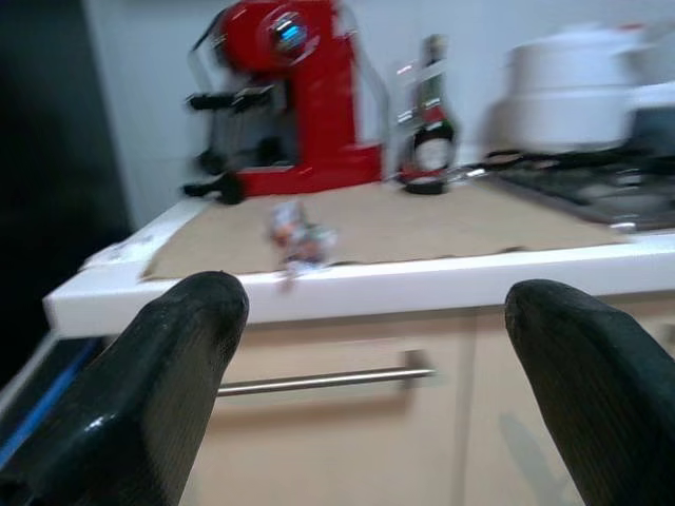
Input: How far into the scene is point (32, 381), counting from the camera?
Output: 15.0 in
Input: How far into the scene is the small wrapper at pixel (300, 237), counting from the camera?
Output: 16.7 in
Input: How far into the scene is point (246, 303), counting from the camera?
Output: 4.0 in
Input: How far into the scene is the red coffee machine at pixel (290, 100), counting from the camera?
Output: 27.8 in
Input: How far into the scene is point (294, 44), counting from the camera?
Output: 24.9 in
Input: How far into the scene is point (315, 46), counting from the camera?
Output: 26.0 in
